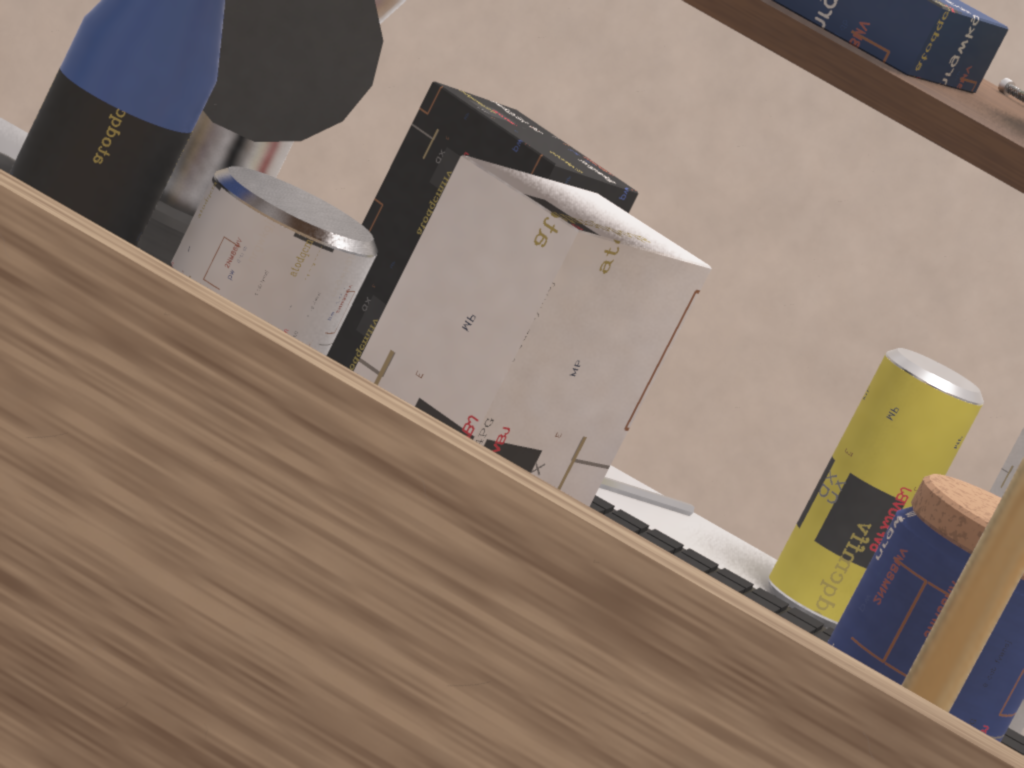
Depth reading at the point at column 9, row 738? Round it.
~137 cm.
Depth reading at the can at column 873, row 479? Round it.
~212 cm.
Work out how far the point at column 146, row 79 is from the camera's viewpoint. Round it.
~178 cm.
